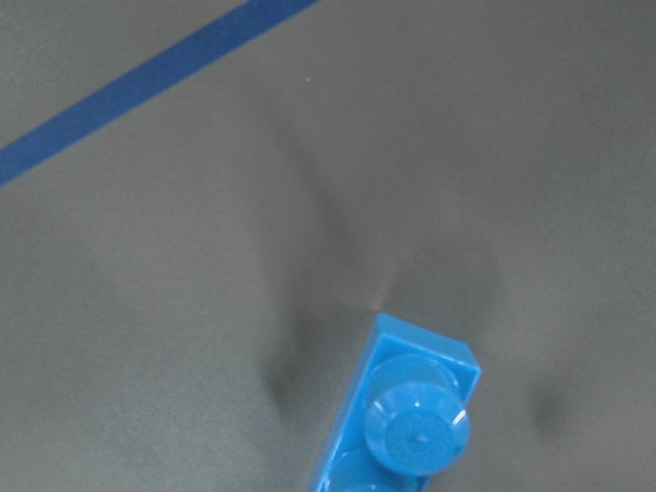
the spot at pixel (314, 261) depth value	156 mm
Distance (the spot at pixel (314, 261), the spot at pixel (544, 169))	77 mm
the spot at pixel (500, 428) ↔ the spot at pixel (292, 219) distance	101 mm
